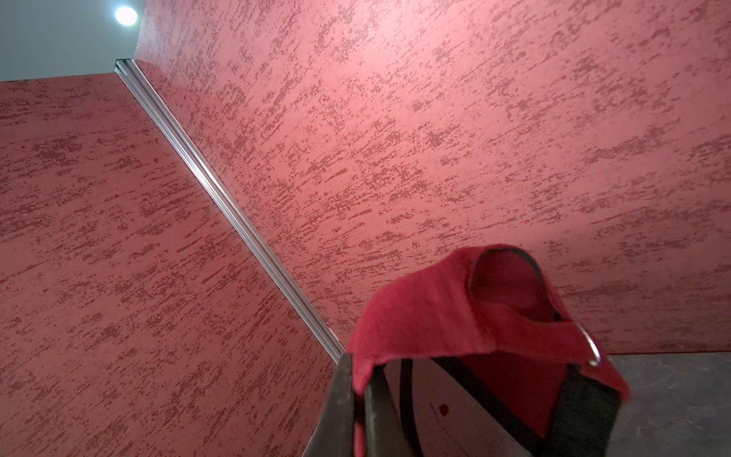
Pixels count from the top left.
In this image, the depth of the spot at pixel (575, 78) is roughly 0.29 meters.
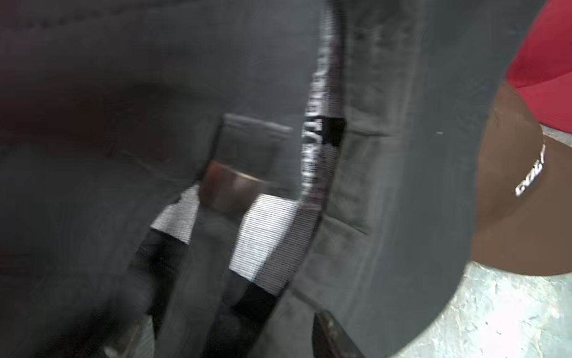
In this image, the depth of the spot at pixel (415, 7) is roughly 0.10 meters.
